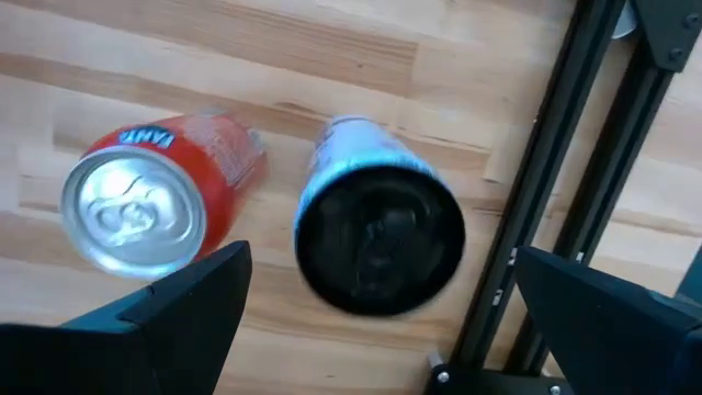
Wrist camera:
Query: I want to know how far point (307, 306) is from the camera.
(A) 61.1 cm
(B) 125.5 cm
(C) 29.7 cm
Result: C
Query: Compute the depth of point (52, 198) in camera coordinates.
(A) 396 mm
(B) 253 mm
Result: B
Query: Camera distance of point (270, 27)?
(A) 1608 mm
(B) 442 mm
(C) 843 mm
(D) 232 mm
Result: D
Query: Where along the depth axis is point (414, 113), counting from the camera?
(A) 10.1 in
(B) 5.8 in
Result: A
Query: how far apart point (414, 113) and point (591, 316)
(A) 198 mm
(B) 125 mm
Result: A
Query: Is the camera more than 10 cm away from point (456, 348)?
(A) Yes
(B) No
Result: A
